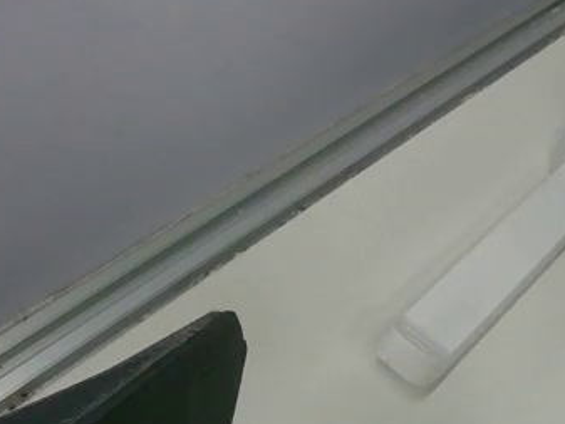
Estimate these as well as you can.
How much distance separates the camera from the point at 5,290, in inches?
15.3 in.
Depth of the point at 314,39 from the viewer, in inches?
16.7 in.
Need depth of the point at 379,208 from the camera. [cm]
38.4 cm.
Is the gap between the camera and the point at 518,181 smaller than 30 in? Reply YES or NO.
YES.
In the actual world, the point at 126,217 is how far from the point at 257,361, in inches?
4.8 in.
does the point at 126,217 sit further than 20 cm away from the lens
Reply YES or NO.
YES.
